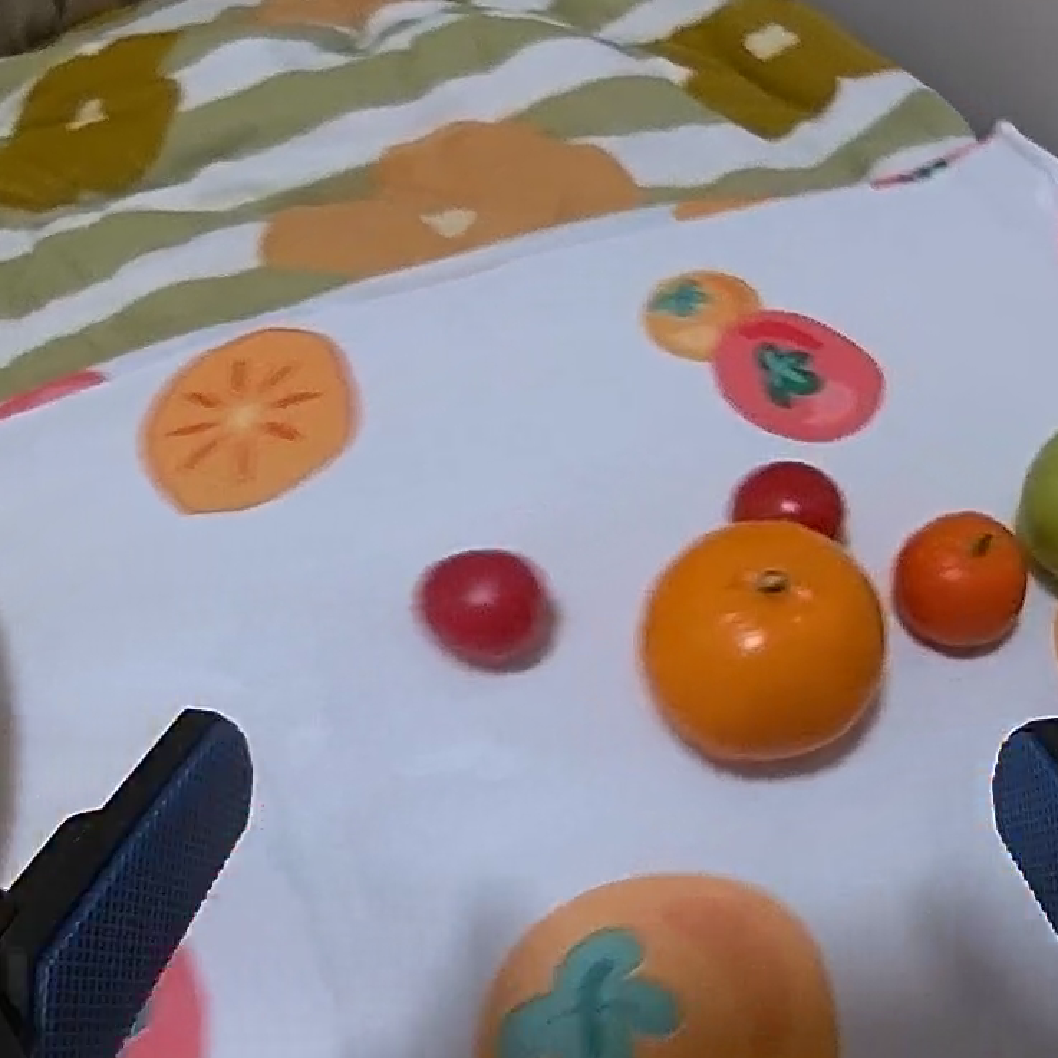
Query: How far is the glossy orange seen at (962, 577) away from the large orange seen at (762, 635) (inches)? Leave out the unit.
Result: 2.7
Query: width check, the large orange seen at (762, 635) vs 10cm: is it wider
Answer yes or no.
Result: No
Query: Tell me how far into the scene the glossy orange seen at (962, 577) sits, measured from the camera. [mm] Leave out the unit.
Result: 226
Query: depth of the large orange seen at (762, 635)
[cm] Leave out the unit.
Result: 19.5
